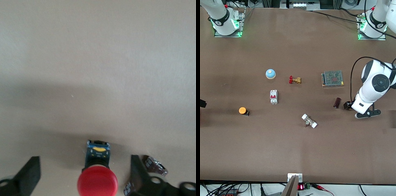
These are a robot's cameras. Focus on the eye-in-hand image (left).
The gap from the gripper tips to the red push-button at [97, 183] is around 1.1 in.
